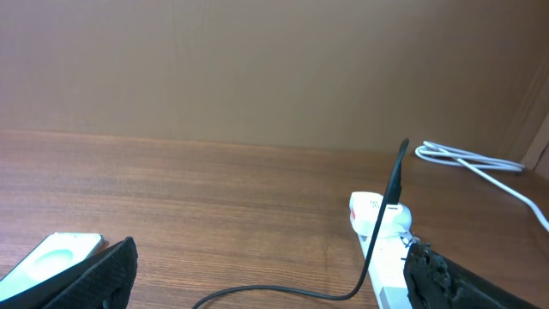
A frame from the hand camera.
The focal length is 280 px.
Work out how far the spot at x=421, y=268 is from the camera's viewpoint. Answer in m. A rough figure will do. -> 0.09
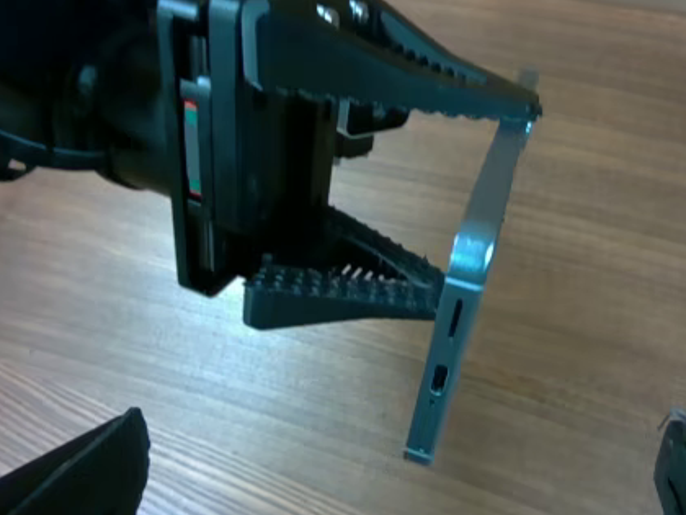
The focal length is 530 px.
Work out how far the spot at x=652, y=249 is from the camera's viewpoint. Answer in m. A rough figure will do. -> 0.41
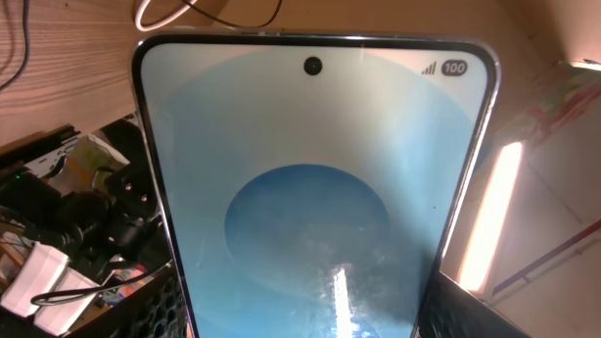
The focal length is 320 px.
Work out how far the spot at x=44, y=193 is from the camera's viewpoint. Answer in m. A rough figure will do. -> 0.46
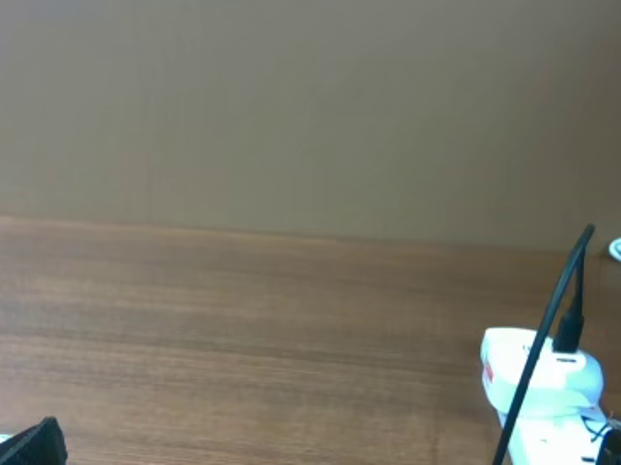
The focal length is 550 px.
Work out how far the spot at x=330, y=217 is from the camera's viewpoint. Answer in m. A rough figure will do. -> 0.64
